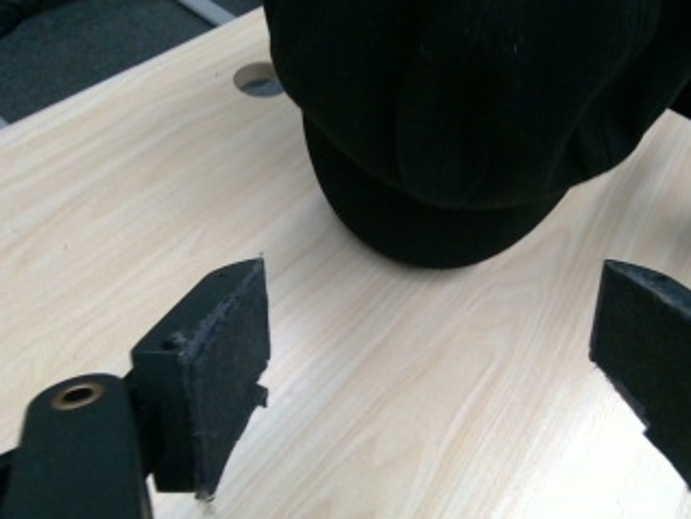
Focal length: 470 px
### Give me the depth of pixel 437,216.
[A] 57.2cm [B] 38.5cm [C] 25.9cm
C

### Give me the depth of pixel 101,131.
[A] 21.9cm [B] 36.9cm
B

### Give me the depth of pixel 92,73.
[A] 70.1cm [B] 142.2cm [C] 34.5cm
B

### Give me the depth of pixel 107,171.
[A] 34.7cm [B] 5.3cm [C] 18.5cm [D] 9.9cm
A

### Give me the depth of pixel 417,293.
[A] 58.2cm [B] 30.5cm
B

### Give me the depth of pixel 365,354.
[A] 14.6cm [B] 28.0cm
B

